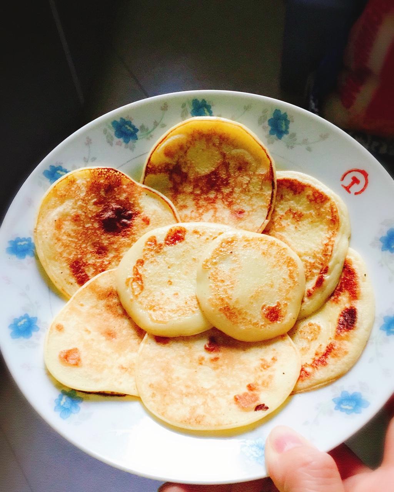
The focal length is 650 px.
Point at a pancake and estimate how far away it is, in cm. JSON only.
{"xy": [215, 378], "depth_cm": 33.8}
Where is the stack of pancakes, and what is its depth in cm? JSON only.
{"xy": [202, 279], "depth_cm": 33.9}
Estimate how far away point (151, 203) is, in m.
0.352
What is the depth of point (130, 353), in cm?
34.4
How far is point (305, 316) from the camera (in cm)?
34.6
